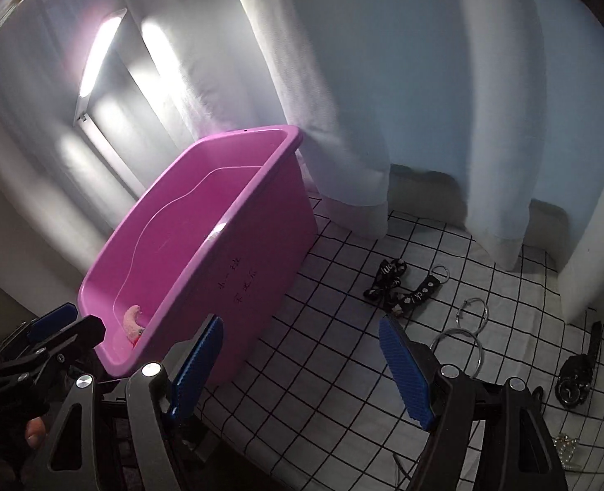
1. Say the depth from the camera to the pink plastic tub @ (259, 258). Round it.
About 29 cm from the camera.
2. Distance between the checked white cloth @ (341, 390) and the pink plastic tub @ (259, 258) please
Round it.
Somewhere around 19 cm.
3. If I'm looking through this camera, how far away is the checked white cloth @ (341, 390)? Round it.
Estimated at 27 cm.
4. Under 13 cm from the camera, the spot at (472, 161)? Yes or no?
no
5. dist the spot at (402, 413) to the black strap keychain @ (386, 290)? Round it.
I'd say 16 cm.
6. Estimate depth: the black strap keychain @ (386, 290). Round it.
Close to 31 cm.
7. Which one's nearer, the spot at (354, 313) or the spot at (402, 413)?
The spot at (402, 413) is nearer the lens.
